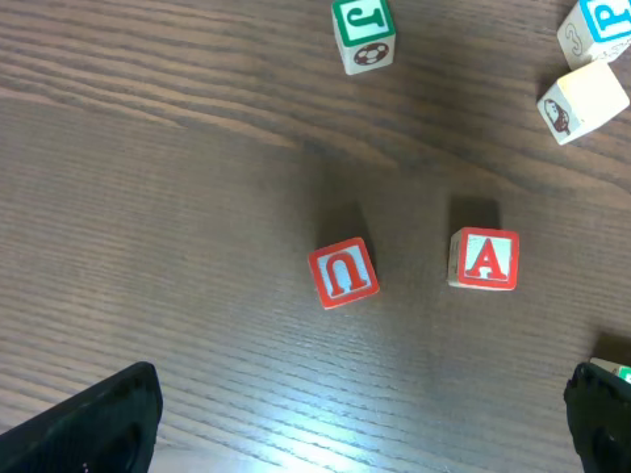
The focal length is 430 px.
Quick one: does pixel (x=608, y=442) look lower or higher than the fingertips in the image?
lower
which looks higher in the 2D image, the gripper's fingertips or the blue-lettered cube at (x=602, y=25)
the blue-lettered cube at (x=602, y=25)
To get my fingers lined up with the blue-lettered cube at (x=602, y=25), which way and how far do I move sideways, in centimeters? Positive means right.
13.4
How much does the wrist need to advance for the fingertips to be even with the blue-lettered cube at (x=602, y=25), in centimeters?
19.0
